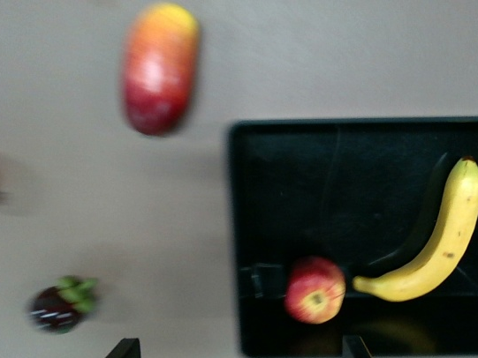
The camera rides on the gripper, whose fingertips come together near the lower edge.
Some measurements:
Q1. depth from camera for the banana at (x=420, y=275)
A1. 39.2 cm

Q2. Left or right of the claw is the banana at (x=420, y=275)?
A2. Right

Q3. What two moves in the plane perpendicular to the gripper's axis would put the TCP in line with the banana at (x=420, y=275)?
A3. Right by 18.8 cm, then down by 2.7 cm

